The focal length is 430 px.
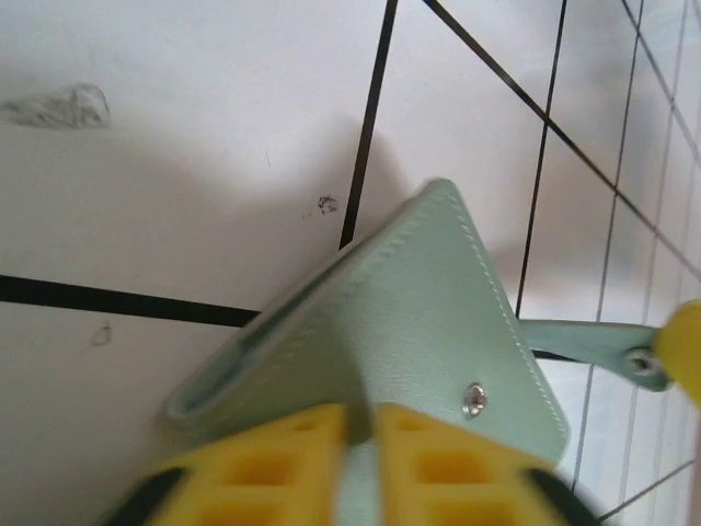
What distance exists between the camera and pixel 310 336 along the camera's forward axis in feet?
0.270

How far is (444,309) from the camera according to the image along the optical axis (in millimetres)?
102

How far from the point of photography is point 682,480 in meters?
0.452

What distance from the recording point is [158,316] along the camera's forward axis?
3.18 inches

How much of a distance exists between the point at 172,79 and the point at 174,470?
67 mm

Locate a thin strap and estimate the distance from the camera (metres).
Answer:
[586, 339], 0.136 metres

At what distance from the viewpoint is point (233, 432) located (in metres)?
0.077

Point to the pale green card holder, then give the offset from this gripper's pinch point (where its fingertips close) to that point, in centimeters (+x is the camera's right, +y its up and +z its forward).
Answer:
(405, 318), offset (1.1, 2.3, 0.1)

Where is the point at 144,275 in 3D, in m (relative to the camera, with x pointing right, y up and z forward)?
(-0.037, -0.002, 0.079)

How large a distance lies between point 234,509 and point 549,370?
182 mm

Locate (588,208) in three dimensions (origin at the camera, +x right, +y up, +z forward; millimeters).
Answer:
(125, 30, 224)

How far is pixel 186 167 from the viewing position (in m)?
0.083

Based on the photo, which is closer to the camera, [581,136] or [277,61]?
[277,61]

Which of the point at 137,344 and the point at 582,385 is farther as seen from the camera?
the point at 582,385

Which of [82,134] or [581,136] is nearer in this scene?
[82,134]

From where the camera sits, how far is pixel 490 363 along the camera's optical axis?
115 millimetres

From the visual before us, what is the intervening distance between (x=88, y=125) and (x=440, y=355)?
85 mm

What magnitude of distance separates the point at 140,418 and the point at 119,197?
0.133ft

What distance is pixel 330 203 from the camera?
0.107 meters
